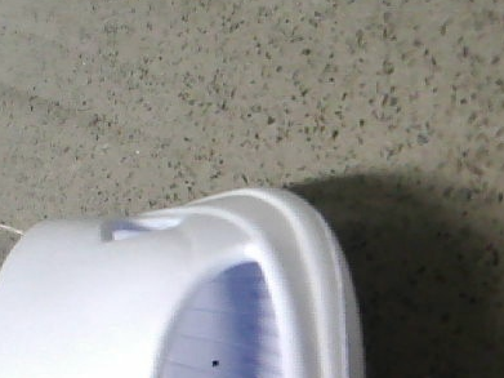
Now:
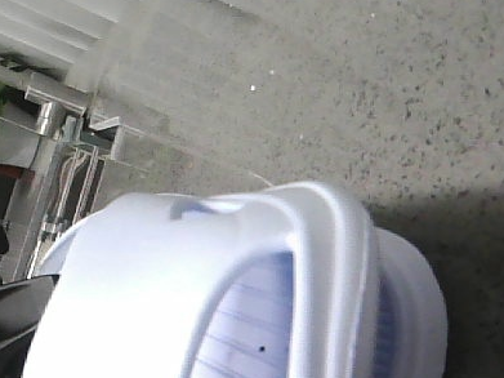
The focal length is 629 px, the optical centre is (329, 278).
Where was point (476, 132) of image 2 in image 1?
[66, 107]
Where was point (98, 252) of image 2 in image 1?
moved
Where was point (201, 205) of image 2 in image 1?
moved
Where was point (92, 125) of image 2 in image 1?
out of view
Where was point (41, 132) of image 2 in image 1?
out of view
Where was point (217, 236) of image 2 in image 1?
moved
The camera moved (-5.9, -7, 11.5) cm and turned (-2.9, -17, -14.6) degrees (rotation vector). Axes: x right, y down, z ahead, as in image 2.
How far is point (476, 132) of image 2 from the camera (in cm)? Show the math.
Match in image 1: (66, 107)
Lens distortion: small
Without the rotation = (66, 107) rotated by (2.9, 17, 14.6) degrees = (314, 49)
Parallax in x = 314 - 476 = -162 px
Pixels from centre = 314 - 329 = -15 px
Depth = (focal length × move right - pixels from centre × move ahead) / parallax = (629 × (-5.9) - (-15) × 11.5) / (-162) = (-3711.1 - (-172.5)) / (-162) = -3538.6 / (-162) = 21.8 cm
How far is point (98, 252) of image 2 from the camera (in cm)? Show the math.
Match in image 1: it moved, so can't triangulate
Depth ≈ 16.5 cm
